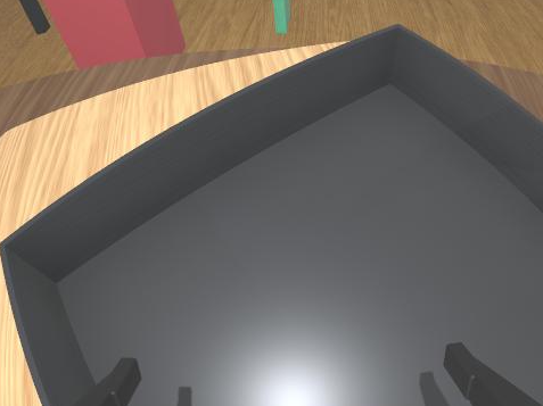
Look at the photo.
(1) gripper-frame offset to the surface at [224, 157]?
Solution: Left: 1.3 inches, up: 2.2 inches, forward: 4.3 inches.
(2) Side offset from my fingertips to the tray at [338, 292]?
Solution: Right: 0.9 inches.
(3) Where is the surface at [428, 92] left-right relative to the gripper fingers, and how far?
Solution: Right: 3.4 inches.
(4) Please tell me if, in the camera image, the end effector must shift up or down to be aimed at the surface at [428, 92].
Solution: Up.
